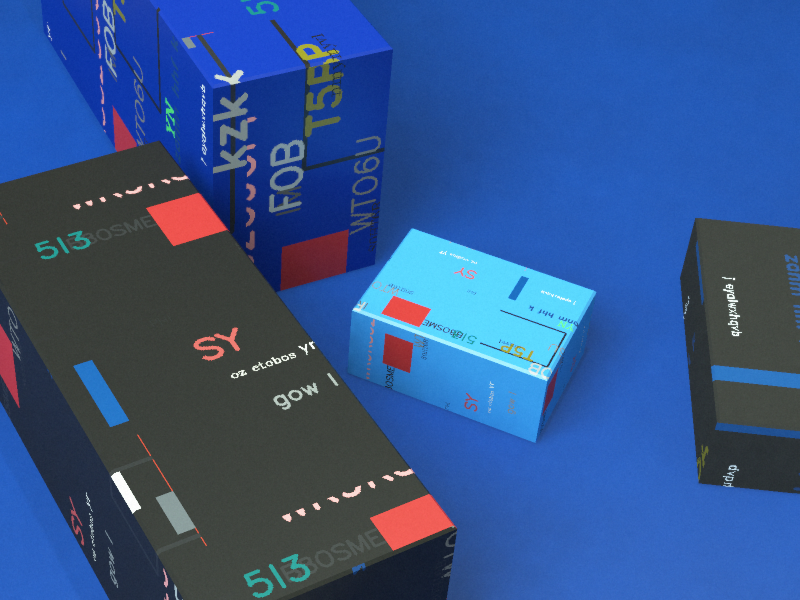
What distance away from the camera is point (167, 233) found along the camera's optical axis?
0.46 meters

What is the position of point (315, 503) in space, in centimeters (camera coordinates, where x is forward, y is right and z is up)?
(38.8, -2.1, -5.0)

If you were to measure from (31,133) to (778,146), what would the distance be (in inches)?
11.28

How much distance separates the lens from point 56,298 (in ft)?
1.43

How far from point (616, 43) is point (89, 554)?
33.9 cm

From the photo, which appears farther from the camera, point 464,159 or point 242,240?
point 464,159

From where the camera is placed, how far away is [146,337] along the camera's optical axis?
16.81 inches

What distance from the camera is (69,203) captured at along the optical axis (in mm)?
466

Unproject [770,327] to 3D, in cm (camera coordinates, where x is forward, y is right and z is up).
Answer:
(49.7, 11.6, -0.9)

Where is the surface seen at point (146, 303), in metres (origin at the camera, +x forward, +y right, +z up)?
(0.437, -0.070, -0.001)

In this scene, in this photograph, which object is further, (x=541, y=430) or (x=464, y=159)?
(x=464, y=159)

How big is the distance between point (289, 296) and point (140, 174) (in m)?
0.08

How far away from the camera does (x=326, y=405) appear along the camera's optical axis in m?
0.41

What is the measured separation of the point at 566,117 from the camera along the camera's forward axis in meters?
0.62

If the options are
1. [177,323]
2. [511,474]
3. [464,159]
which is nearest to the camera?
[177,323]

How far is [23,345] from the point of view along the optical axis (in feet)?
1.42

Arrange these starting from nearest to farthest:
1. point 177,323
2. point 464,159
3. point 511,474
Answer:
point 177,323 → point 511,474 → point 464,159

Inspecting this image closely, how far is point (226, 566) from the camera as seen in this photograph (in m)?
0.37

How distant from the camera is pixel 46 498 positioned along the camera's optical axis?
46.1cm

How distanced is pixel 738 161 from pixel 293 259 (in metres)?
0.19

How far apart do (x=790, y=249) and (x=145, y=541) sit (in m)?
0.25

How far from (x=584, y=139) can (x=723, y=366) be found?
157 mm
